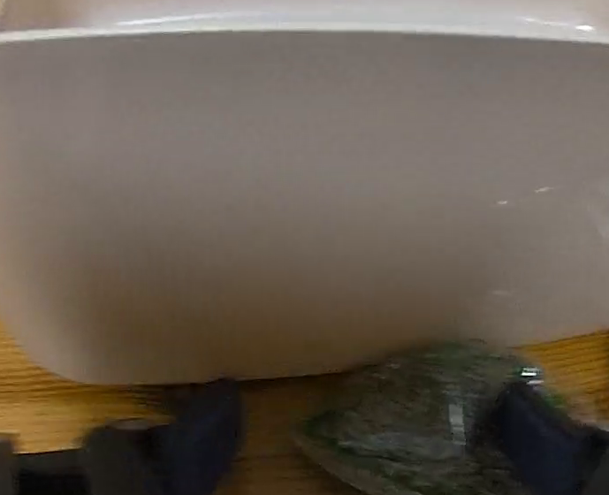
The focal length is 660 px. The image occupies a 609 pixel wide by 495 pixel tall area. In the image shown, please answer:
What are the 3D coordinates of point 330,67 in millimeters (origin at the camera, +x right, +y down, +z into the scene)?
(3, -23, 82)

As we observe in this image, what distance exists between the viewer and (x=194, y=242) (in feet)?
0.37

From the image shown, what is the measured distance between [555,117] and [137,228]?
2.73 inches

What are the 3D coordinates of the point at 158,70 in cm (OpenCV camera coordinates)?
(-1.9, -2.2, 7.9)

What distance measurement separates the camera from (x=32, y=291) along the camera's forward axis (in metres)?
0.12

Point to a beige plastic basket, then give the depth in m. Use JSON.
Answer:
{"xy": [374, 209], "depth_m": 0.110}

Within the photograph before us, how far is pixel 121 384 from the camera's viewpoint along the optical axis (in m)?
0.16

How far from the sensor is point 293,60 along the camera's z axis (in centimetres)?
8.1

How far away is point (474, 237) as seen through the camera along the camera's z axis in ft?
0.40

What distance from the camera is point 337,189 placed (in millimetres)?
104

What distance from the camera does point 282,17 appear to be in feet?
0.93

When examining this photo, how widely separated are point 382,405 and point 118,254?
6.6 centimetres

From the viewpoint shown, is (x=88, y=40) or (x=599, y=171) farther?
(x=599, y=171)

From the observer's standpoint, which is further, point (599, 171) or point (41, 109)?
point (599, 171)

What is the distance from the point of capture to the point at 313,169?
99 millimetres

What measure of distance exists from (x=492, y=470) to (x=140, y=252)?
0.08m

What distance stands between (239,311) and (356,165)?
48 millimetres
